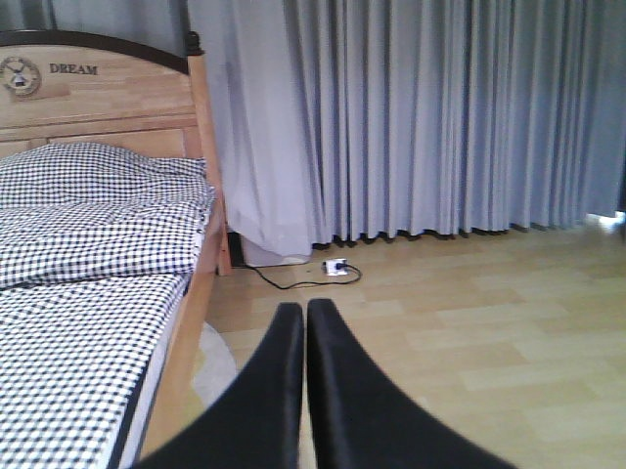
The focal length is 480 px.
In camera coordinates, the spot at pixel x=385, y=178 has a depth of 100 in.
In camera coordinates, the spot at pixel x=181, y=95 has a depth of 83 in.
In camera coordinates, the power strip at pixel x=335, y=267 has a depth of 92 in.
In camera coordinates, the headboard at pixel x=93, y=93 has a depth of 81 in.
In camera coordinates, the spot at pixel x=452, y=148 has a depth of 97 in.
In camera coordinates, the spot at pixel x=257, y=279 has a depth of 91 in.
